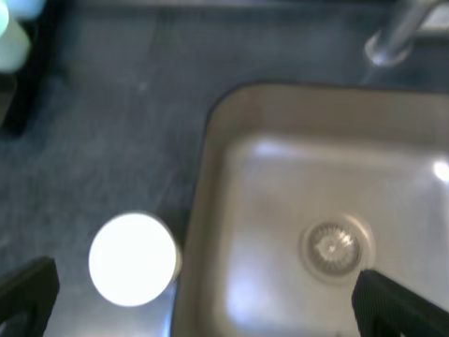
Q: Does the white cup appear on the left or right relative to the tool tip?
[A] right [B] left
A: B
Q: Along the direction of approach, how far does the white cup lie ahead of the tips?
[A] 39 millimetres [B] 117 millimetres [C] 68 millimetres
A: B
